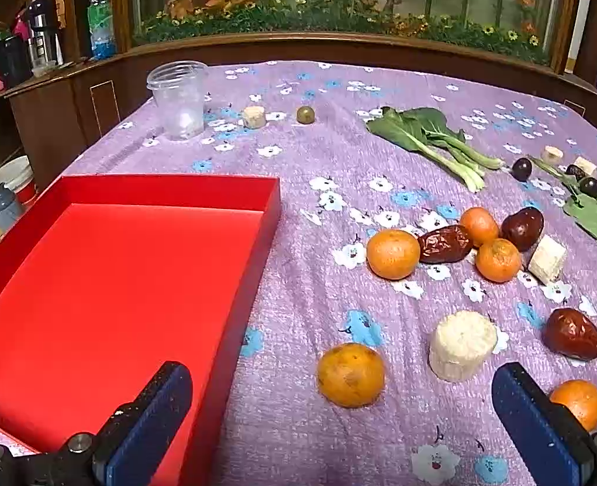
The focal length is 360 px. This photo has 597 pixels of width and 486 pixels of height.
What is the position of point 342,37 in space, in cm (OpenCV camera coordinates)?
(14.0, -74.4, 114.5)

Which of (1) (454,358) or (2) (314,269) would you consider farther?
(2) (314,269)

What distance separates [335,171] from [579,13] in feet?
5.397

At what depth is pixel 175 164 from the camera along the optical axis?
0.370 meters

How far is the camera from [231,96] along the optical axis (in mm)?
524

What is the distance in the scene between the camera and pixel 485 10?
1074mm

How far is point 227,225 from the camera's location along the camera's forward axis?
0.926ft

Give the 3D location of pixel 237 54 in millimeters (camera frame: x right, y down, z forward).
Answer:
(-248, -705, 1212)

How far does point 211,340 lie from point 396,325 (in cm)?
11.2

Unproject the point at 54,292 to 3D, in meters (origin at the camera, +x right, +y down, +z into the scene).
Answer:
(-0.192, 0.035, 0.231)

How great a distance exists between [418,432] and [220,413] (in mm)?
100

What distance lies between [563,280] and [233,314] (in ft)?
0.804

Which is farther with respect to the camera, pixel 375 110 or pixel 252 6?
pixel 252 6

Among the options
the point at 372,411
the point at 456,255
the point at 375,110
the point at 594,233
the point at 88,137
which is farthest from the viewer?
the point at 88,137

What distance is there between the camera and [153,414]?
8.3 centimetres

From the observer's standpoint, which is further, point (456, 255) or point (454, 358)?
point (456, 255)

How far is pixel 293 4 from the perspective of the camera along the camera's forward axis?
1152mm

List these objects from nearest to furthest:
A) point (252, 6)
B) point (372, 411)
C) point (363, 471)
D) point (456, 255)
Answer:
point (363, 471) → point (372, 411) → point (456, 255) → point (252, 6)

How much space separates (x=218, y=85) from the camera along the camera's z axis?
573 millimetres

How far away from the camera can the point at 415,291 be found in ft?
0.751

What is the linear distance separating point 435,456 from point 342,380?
0.062 meters

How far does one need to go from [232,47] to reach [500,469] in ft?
4.595

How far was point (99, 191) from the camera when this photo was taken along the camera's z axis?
0.308 m
